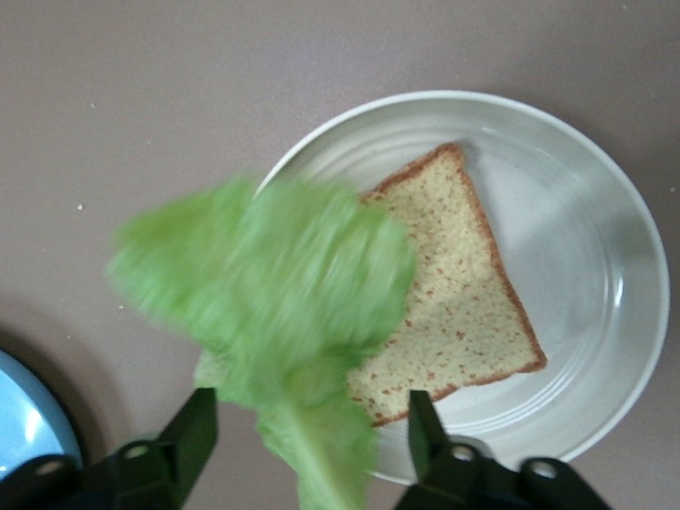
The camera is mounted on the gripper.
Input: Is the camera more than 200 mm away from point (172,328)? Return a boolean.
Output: true
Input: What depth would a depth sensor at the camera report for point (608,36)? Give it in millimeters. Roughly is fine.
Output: 171
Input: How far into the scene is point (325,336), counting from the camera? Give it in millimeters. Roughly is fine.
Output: 173
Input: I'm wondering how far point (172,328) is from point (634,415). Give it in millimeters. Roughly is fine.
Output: 266
